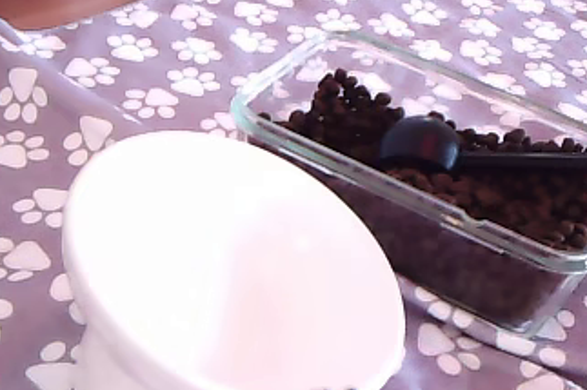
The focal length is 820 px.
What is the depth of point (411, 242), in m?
0.37
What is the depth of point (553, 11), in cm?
68.1
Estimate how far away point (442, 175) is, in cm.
39.7
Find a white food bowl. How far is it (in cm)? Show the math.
Pixel: (238, 296)
Edges: (77, 377), (344, 205)
Apparent size = sqrt((344 - 77)^2 + (377 - 205)^2) = 318 px
Real size ≈ 12.7 cm
Distance from the camera = focal length * real size / apparent size = 820 * 12.7 / 318 = 32.7 cm
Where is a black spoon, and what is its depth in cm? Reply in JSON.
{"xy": [420, 142], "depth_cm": 40.1}
